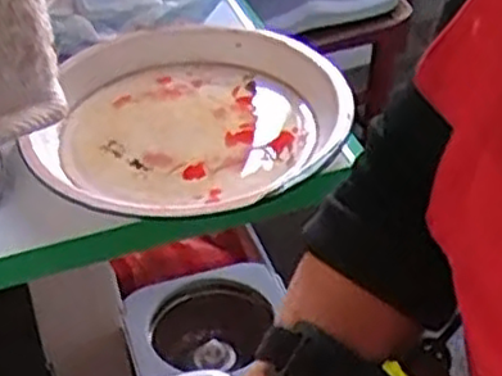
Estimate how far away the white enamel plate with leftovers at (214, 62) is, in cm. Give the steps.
Endpoints: (18, 141), (346, 141)
True span ≈ 32.4 cm
Apparent span = 346 - 18 = 328 px
Focal length ≈ 830 px
Depth = focal length * true span / apparent span = 830 * 32.4 / 328 = 82.0 cm
